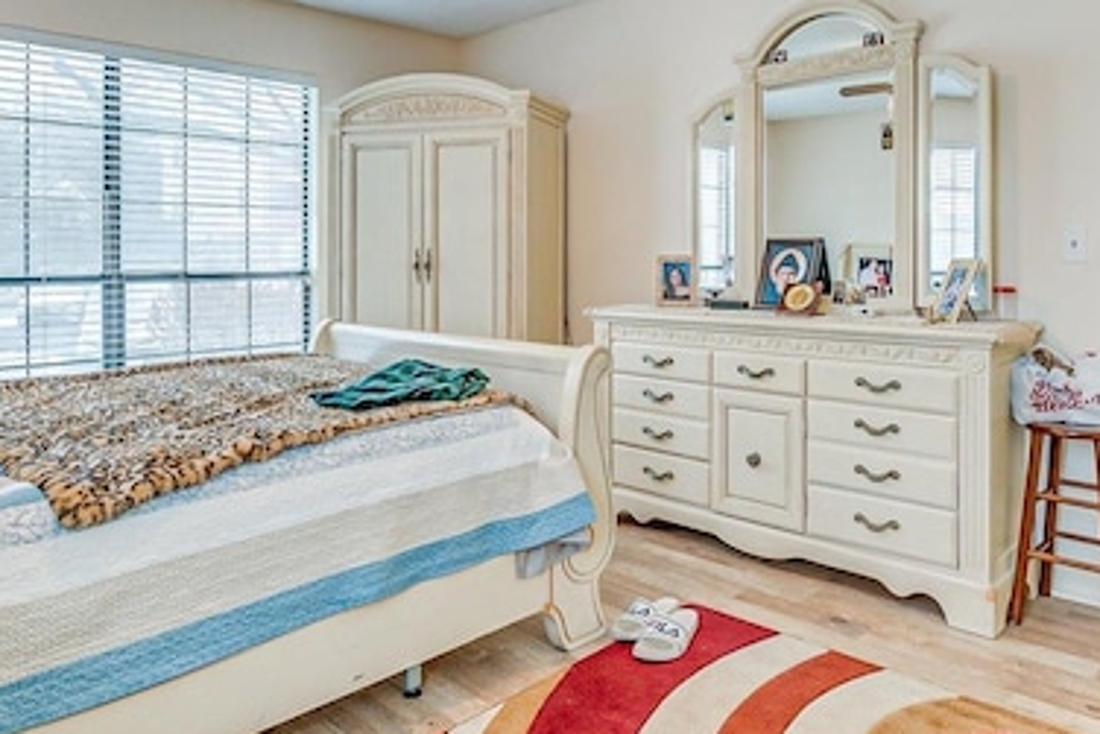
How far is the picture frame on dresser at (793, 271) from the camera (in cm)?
346.9
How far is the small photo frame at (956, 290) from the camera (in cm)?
294.7
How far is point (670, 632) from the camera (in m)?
2.453
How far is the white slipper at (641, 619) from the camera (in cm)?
255.7
